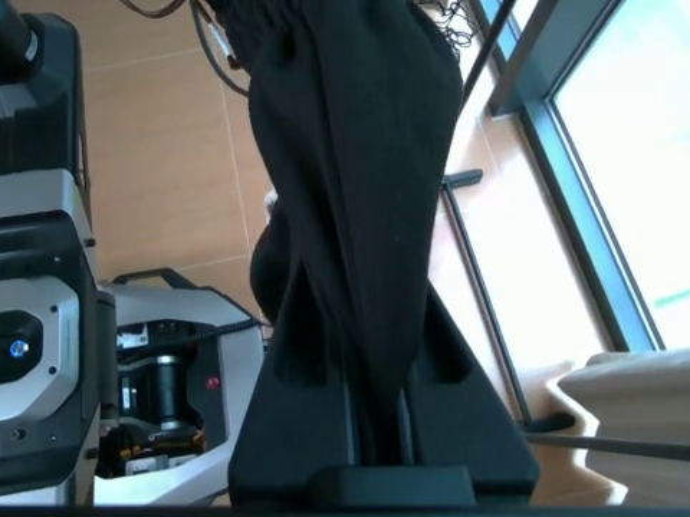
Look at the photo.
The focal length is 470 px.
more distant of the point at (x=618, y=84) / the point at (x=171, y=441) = the point at (x=618, y=84)
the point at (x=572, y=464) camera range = 1.25 m
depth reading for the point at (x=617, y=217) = 1.42 m
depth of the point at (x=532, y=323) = 1.35 m
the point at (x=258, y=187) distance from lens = 1.44 m
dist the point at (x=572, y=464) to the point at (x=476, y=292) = 0.51 m
